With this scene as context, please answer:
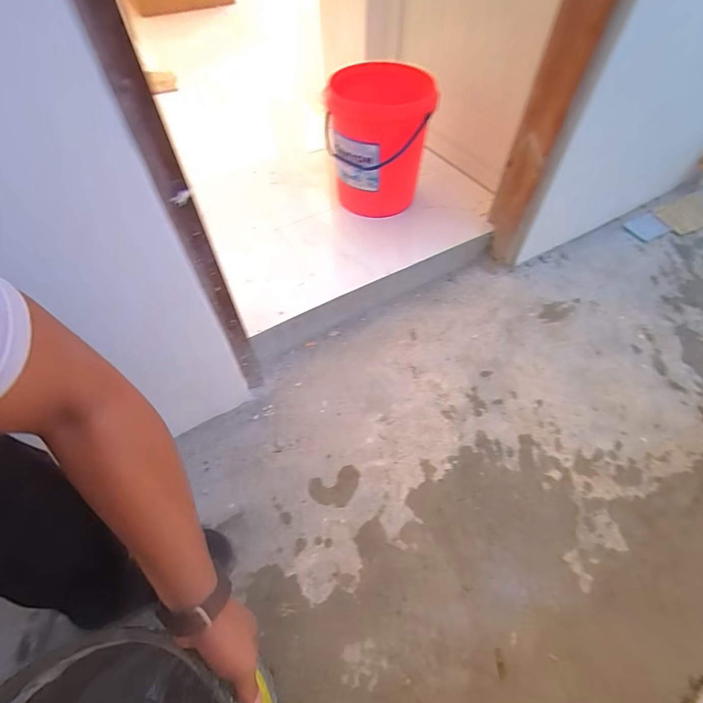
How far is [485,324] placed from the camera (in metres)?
1.07

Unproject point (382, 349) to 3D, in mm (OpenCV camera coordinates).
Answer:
(84, -5, 1018)

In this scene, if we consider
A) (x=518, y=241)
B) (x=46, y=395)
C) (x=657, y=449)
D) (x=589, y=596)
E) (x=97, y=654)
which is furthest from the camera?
(x=518, y=241)

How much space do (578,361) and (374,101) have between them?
0.84 metres

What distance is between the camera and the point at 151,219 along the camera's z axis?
50.9cm

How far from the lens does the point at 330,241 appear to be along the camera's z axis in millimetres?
1196

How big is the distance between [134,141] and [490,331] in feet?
3.01

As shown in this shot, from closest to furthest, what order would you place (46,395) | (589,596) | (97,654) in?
(46,395) < (97,654) < (589,596)

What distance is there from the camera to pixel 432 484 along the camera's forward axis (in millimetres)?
818

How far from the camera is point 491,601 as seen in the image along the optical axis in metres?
0.69

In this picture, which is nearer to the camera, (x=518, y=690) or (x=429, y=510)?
(x=518, y=690)

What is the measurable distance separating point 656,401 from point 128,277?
3.833 feet

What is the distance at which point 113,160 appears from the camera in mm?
444

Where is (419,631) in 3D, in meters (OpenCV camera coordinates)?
(0.121, 0.496, 0.672)

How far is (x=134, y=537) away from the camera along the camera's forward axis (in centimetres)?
35.4

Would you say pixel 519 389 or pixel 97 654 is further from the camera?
pixel 519 389

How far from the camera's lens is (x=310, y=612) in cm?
69.0

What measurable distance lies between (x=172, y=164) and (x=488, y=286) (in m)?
0.94

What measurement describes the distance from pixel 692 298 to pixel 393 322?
90.2 centimetres

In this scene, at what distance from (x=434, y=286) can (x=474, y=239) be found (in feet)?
0.59

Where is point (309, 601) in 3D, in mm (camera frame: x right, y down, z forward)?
(-77, 462, 699)

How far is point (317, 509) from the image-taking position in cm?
78.9

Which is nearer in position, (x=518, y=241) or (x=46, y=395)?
(x=46, y=395)
